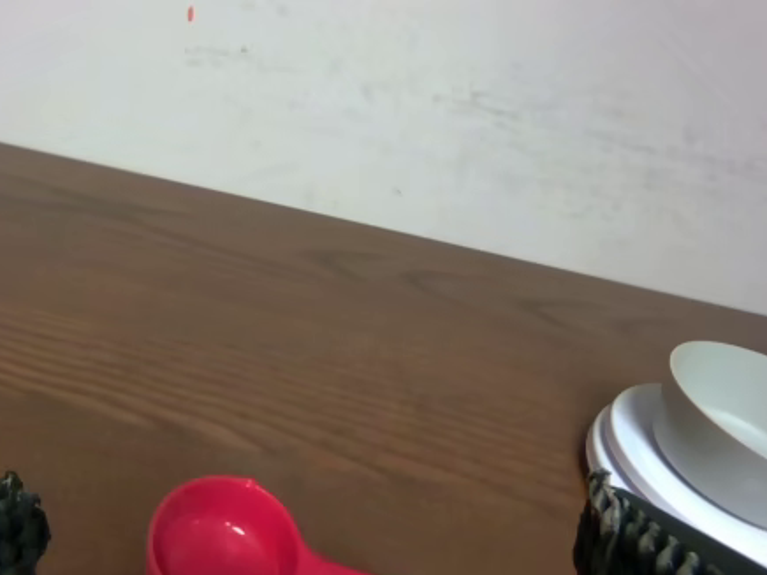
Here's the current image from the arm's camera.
Relative to the hand, does the red scoop at (231, 560) fall on the left or right?
left

Exercise: find the lateral displacement from the fingertips to the bowl at (762, 433). Answer in inches. Just the number. Count right as positive.
10.9

how far do the fingers have to go forward to get to the red scoop at (231, 560)
Answer in inches. Just the number.
4.4

Estimate how far from the lens the bowl at (762, 433) is. Answer in inches. Just the number.
13.7

